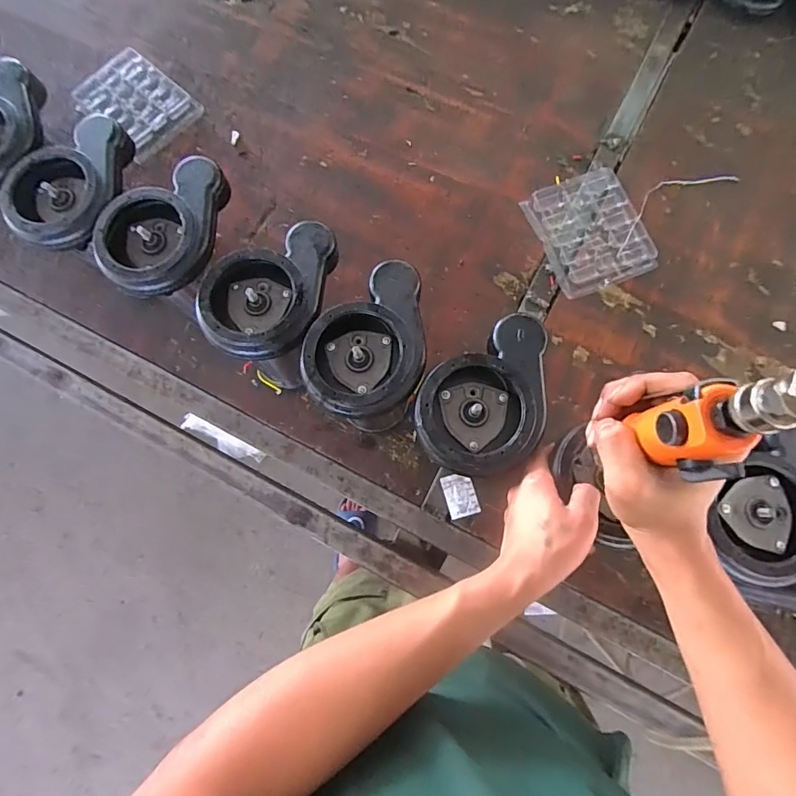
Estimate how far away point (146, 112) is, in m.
0.742
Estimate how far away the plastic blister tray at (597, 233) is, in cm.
66.3
